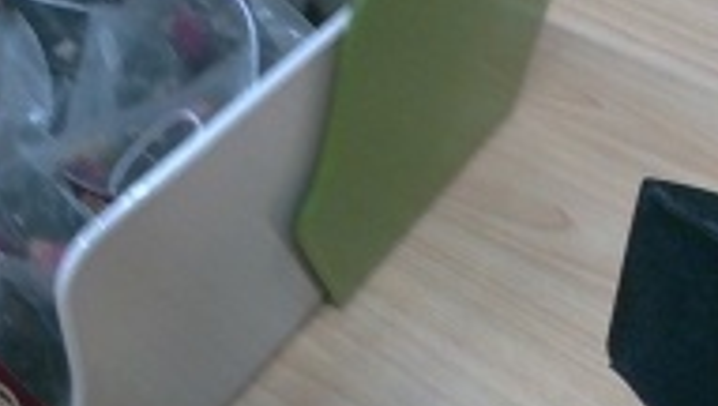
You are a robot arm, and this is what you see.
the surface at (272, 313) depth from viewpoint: 21.8 cm
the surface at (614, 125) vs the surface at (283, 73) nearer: The surface at (283, 73)
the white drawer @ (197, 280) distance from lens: 16.7 cm
